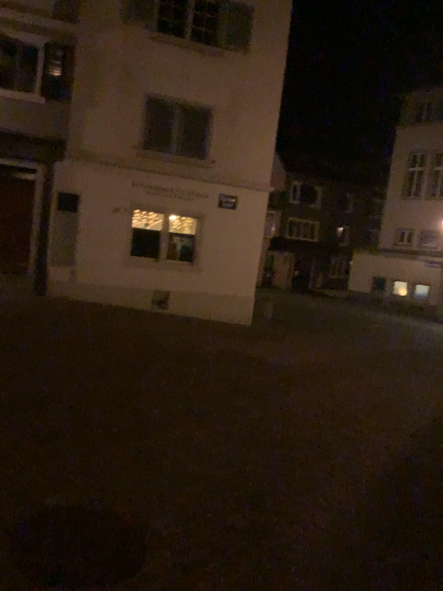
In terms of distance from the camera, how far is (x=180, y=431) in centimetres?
450

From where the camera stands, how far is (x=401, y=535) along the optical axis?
3414 mm

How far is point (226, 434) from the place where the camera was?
184 inches

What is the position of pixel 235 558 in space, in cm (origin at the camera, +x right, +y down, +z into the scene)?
(8, 152, 279)

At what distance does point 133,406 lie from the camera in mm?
4879

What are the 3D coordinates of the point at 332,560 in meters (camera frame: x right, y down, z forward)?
(0.68, 1.65, 2.99)

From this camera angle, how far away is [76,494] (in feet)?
10.2

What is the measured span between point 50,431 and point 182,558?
173 cm

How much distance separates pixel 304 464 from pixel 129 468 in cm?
162

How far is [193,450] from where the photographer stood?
13.7ft

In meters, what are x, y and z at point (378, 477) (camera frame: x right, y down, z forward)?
(1.40, 1.67, 4.37)

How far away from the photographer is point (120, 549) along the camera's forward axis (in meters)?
2.66

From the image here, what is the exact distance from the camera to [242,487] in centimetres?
369

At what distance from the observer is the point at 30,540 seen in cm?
259
